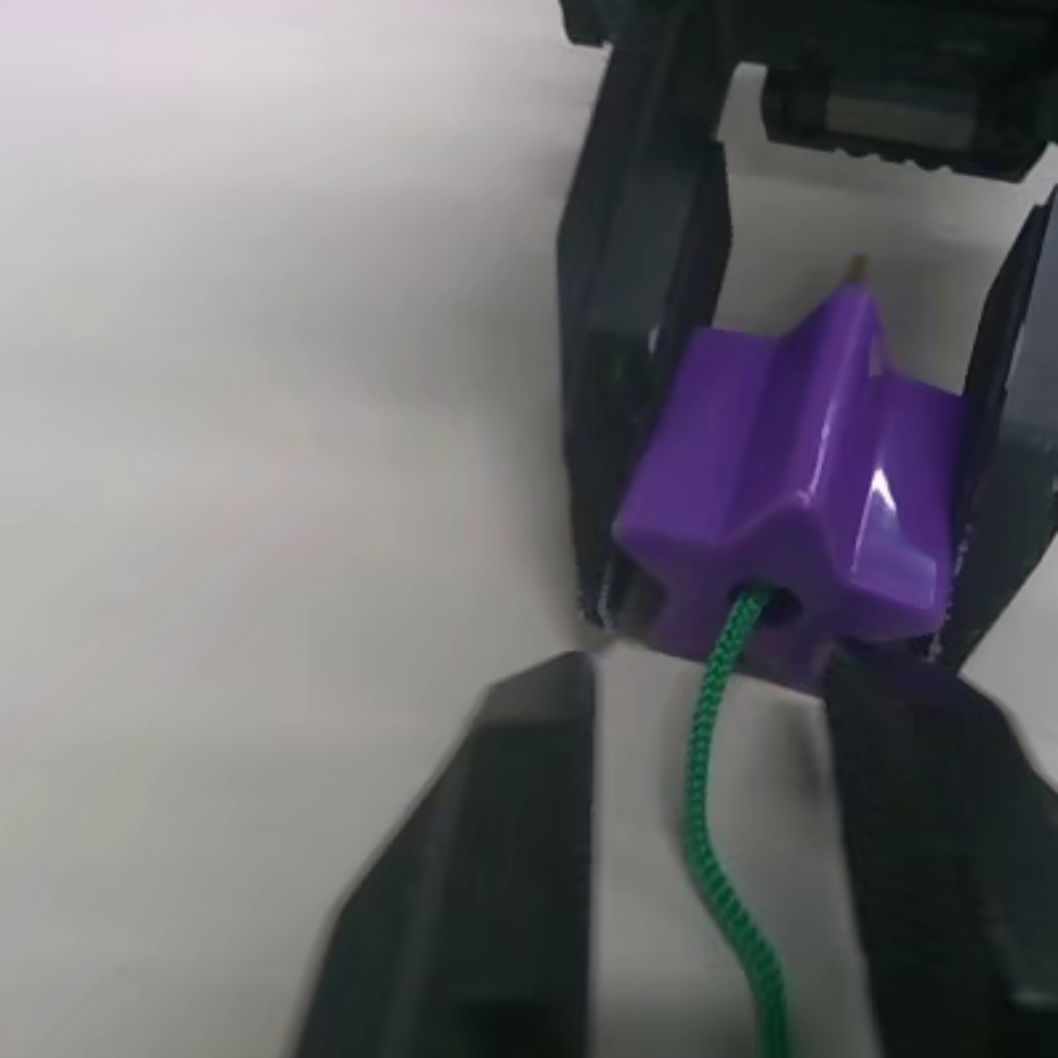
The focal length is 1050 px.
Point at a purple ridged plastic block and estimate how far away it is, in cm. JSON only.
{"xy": [796, 466], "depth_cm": 9.4}
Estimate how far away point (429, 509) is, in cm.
12.1
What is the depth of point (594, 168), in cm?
10.7
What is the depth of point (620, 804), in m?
0.10
